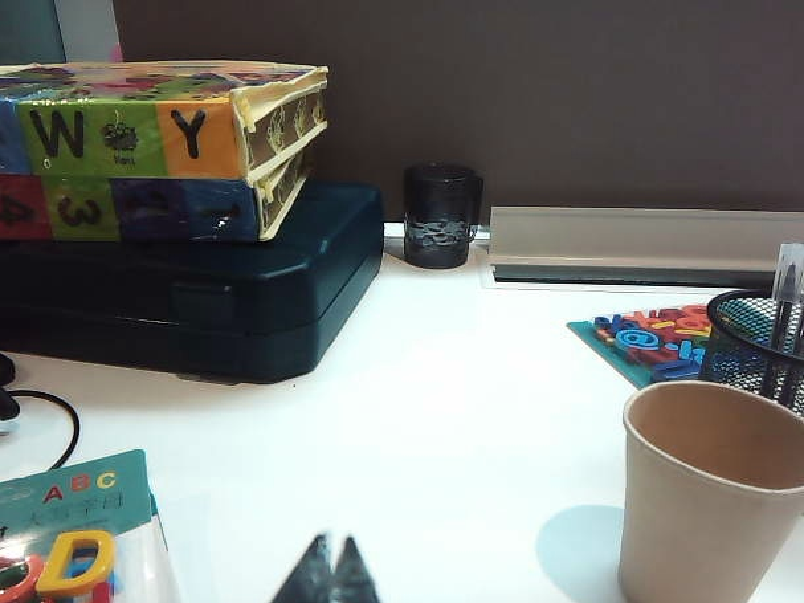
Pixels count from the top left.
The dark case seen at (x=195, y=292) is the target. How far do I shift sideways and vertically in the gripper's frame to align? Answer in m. Move 0.13 meters to the left and 0.11 meters down.
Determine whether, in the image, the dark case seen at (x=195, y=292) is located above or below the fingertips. The dark case seen at (x=195, y=292) appears above the fingertips in the image.
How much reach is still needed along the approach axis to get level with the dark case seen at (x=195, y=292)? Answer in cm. 31 centimeters from the fingertips.
